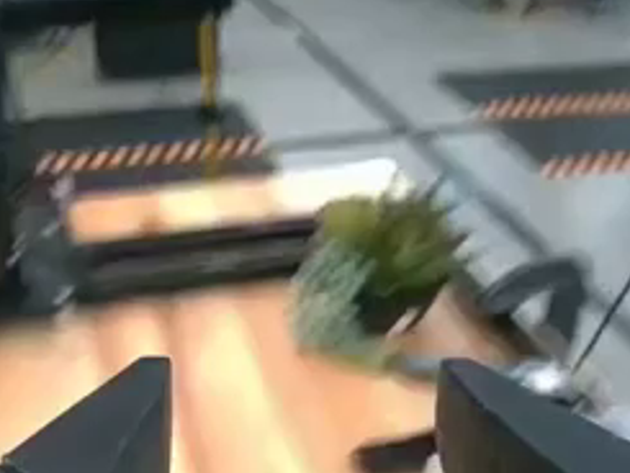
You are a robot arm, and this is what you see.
Estimate depth: pixel (497, 224).
Answer:
2.61 metres
Okay, how far behind pixel (623, 430) does pixel (474, 98) sit?
Answer:
3.04 metres
Looking at this photo, what's the depth of pixel (55, 26)?
Answer:
0.99 metres
How far off is pixel (595, 73) from whoever took this picture?
Answer:
3.85 metres
Please tell me the depth of pixel (505, 93) as seen from the camera.
Answer:
3.58 metres
Find the depth of pixel (178, 145).
Answer:
2.81 metres
